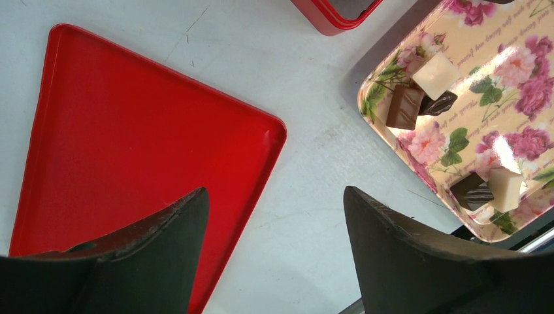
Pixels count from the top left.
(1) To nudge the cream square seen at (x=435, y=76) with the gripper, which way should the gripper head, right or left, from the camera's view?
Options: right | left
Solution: right
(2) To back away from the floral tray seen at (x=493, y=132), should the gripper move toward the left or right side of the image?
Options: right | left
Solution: left
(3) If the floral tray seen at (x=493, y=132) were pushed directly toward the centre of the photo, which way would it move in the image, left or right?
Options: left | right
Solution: left
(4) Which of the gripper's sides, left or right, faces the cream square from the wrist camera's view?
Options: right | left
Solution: right
